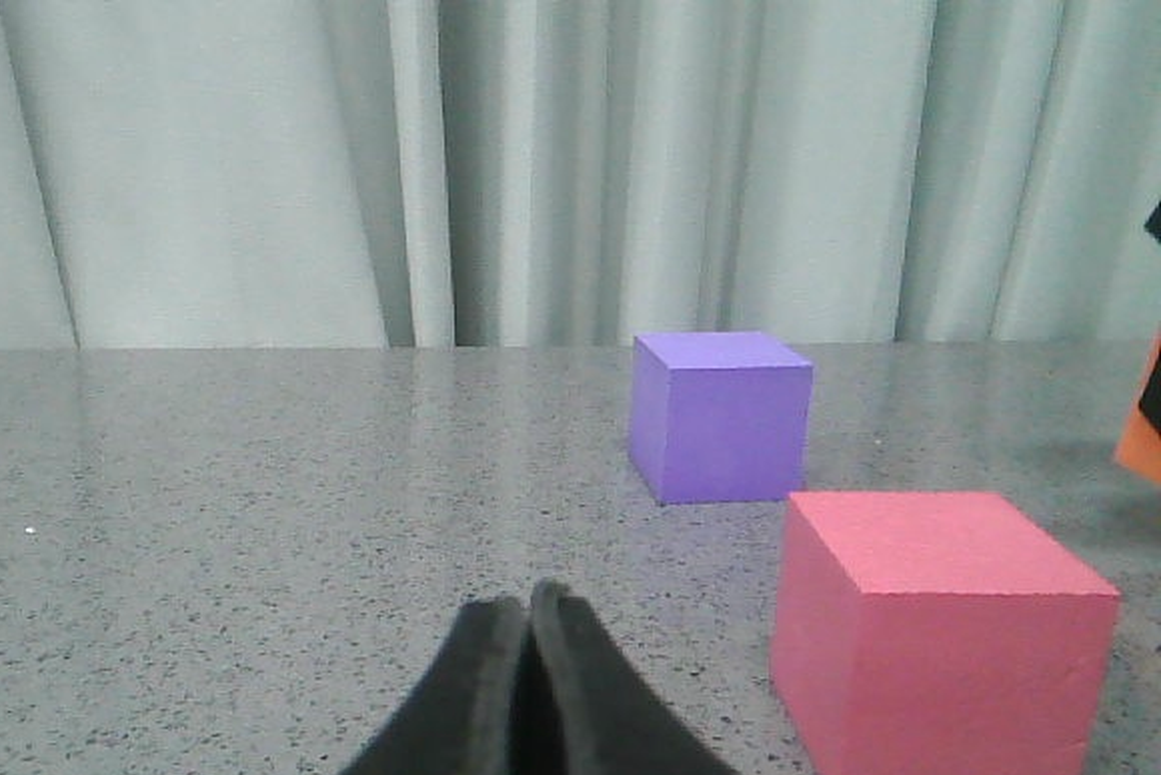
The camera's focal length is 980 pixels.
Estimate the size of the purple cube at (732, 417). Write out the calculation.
Real size ≈ 7.9 cm
Endpoints: (631, 417), (805, 417)
Size in the image = 805 − 631 = 174 px
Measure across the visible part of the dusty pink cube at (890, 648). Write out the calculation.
Real size ≈ 8.6 cm
Endpoints: (771, 648), (1107, 648)
Size in the image = 1107 − 771 = 336 px
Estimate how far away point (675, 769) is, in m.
0.079
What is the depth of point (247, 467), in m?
0.448
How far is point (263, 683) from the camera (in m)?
0.286
